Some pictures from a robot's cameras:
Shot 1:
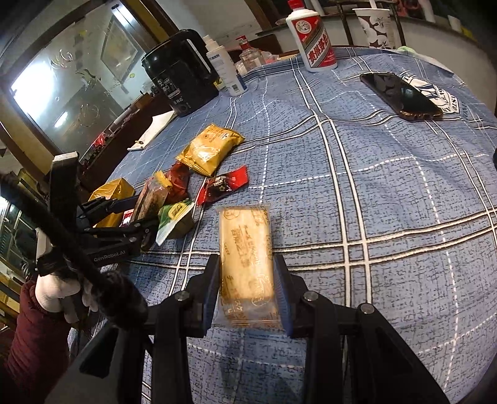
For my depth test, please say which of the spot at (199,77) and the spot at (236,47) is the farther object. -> spot at (236,47)
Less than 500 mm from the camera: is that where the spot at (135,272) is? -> yep
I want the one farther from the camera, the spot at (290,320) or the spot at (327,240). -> spot at (327,240)
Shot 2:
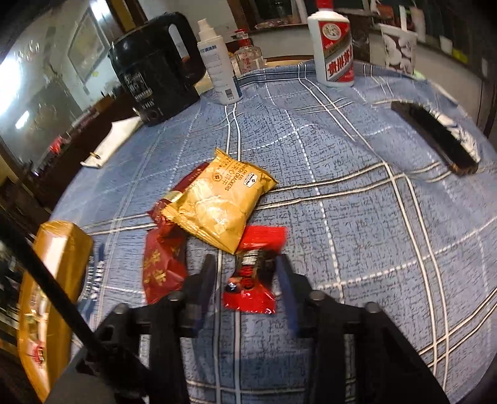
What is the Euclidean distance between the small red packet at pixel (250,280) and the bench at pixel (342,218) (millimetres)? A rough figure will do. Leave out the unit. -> 81
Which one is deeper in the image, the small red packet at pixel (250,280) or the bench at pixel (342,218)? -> bench
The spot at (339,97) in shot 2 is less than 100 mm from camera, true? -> nope
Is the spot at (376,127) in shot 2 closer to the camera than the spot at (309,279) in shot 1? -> nope
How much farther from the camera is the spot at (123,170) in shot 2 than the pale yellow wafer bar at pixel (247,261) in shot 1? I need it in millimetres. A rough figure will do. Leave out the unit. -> 159
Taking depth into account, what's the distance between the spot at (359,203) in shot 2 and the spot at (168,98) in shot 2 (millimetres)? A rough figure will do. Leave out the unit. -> 383
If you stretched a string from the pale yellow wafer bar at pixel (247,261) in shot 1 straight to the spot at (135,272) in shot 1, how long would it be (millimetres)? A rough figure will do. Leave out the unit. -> 169
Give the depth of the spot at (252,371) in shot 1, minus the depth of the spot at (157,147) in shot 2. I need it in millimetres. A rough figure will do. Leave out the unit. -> -185
